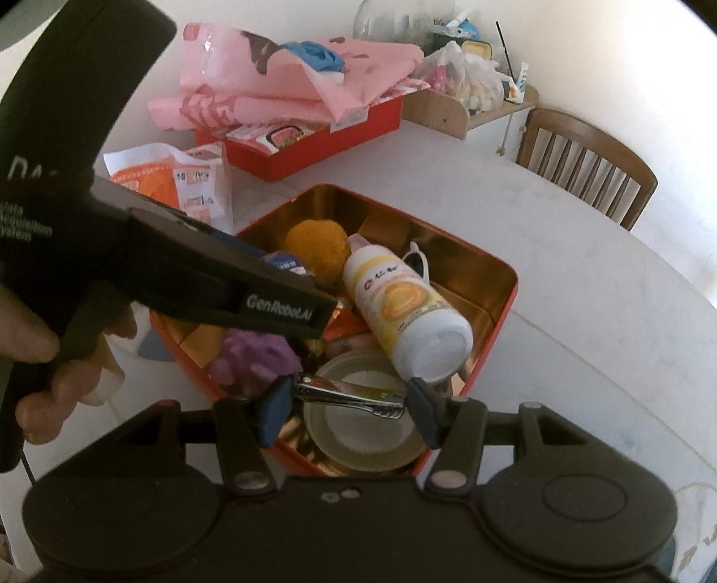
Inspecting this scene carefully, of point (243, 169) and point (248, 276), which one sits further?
point (243, 169)

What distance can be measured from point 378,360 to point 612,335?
0.819ft

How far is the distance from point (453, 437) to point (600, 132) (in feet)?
3.508

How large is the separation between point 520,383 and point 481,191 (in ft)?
0.895

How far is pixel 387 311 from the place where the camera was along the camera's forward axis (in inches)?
7.04

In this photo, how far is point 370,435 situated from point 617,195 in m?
1.052

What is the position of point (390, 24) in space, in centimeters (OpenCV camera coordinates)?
(7.6, -59.0, 51.0)

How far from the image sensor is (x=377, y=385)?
18.9 centimetres

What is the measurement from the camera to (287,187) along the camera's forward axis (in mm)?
381

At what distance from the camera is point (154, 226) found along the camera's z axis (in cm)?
7.2

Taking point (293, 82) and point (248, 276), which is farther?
point (293, 82)

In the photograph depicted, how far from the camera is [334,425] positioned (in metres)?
0.174

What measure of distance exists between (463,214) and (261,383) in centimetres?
29.6

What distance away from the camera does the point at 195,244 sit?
0.082m

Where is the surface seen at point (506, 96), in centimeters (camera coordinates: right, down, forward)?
(39.9, -54.8, 67.4)

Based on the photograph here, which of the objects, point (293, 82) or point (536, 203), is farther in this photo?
point (536, 203)

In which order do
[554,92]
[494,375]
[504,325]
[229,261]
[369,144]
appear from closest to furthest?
[229,261] → [494,375] → [504,325] → [369,144] → [554,92]

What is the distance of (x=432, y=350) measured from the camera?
16.2cm

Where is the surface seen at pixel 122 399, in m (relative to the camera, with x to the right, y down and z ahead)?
(-0.176, 0.070, 0.202)

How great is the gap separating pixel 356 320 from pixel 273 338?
0.197 ft

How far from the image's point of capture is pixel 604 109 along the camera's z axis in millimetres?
656

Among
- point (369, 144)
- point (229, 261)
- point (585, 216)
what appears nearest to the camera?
point (229, 261)

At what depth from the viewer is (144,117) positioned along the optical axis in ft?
1.197
